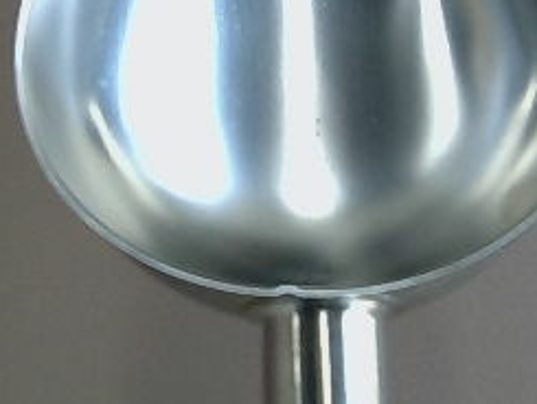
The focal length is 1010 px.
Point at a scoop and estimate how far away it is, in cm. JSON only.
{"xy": [316, 31], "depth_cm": 16.2}
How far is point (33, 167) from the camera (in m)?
0.306
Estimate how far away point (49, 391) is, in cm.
30.0
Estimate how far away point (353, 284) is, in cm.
14.6
